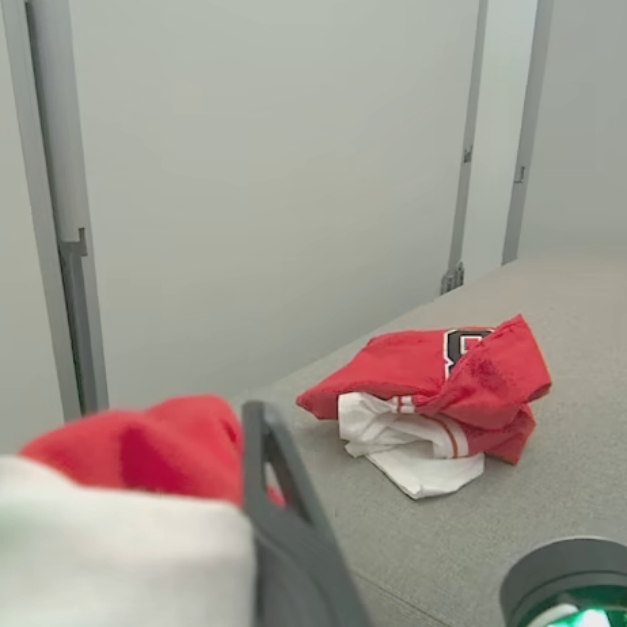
8.9 inches of clearance, enough for the garment at pixel column 432, row 395? (yes/no)
yes

